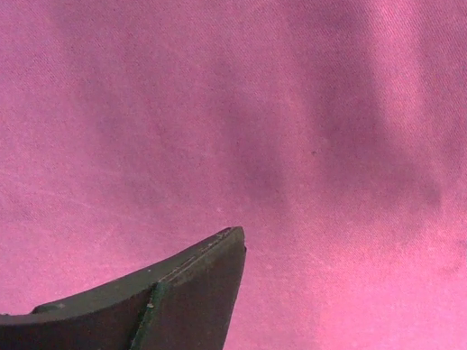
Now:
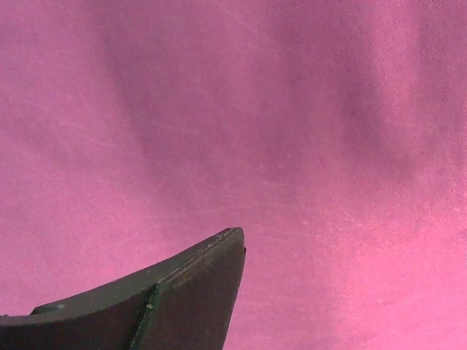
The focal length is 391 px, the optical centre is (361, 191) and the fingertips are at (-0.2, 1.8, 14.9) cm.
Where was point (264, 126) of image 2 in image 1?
[219, 169]
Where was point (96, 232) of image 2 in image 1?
[42, 284]
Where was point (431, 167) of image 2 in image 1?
[401, 205]
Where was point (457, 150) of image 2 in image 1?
[428, 187]
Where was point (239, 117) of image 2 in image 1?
[190, 160]
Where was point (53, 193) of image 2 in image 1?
out of view
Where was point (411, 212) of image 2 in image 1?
[382, 253]
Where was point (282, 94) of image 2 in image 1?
[237, 135]
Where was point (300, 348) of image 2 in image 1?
out of view
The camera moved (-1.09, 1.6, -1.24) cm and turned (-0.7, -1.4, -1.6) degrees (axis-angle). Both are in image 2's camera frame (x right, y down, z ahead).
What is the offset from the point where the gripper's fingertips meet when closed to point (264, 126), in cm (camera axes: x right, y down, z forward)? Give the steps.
Same point in image 1: (219, 169)
Lens distortion: small
With the camera's turn undone = (219, 169) rotated by (0.7, 1.4, 1.6) degrees = (230, 161)
Shift in y = 161 - 126 = 35 px
Pixels from centre = 161 - 191 = -30 px
Depth = (focal length * move down - pixels from centre * move ahead) / shift = (391 * 1.6 - (-30) * (-1.24)) / 35 = (625.6 - 37.2) / 35 = 588.4 / 35 = 16.8 cm
Right of the camera = (x - centre x) * depth / focal length = (264 - 361) * 16.8 / 391 = -4.2 cm
Down from the camera = (y - centre y) * depth / focal length = (126 - 191) * 16.8 / 391 = -2.8 cm
Offset = (right, down, depth) - fingertips = (-4.2, -2.8, 16.8) - (-0.2, 1.8, 14.9) = (-4.0, -4.6, 1.9) cm
Is that point where the fingertips would close? no
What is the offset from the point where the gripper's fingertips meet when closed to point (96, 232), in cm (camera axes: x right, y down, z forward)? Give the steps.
Same point in image 1: (42, 284)
Lens distortion: small
With the camera's turn undone = (42, 284) rotated by (0.7, 1.4, 1.6) degrees = (56, 269)
Shift in x = 56 - 96 = -40 px
Pixels from centre = 56 - 361 = -305 px
Depth = (focal length * move right - pixels from centre * move ahead) / shift = (391 * (-1.09) - (-305) * (-1.24)) / (-40) = (-426.19 - 378.2) / (-40) = -804.39 / (-40) = 20.1 cm
Right of the camera ≈ -13.8 cm
Down from the camera ≈ 2.1 cm
Offset = (right, down, depth) - fingertips = (-13.8, 2.1, 20.1) - (-0.2, 1.8, 14.9) = (-13.6, 0.3, 5.2) cm
Is that point where the fingertips would close? no
